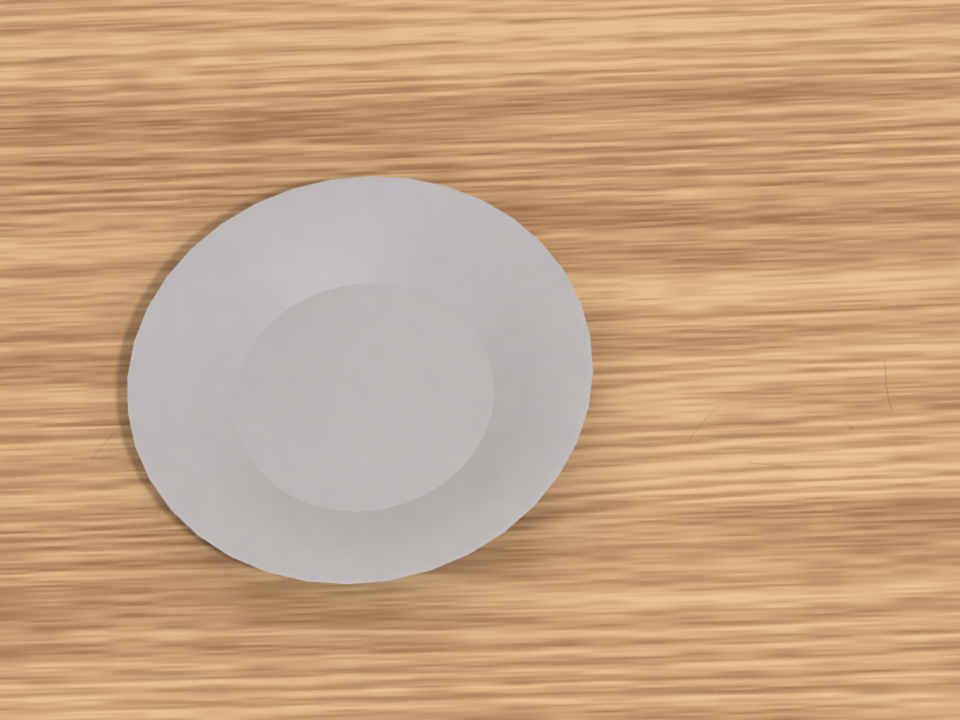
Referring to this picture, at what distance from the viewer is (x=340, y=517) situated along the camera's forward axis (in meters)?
1.350

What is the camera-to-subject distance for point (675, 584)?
4.372 feet

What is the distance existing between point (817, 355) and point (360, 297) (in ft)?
0.560

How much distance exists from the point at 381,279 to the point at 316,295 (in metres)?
0.025

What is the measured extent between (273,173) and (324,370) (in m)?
0.092

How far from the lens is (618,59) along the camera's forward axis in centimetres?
144.6

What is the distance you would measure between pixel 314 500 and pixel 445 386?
0.065 meters

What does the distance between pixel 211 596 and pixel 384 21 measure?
0.831 feet

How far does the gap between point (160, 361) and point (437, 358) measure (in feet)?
0.333

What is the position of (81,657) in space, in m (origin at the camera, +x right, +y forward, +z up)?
(-0.142, 1.337, -0.106)

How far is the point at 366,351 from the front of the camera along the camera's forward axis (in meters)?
1.386

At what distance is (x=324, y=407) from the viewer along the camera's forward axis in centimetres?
137.5

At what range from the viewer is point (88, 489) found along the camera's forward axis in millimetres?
1371

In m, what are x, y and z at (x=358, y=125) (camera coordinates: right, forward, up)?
(-0.047, 1.441, 0.090)

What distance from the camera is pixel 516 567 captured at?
1.341 m

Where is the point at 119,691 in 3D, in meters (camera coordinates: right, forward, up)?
(-0.127, 1.329, -0.117)

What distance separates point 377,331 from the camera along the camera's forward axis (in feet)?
4.559

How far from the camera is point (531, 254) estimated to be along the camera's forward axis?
54.46 inches
